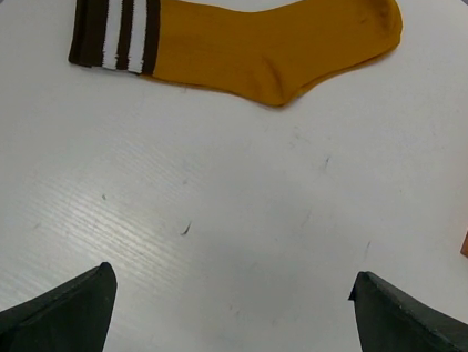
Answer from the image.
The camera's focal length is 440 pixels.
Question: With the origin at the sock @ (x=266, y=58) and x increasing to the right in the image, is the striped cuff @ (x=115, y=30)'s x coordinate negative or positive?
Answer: Negative.

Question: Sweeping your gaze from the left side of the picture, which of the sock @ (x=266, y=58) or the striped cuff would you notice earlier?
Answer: The striped cuff.

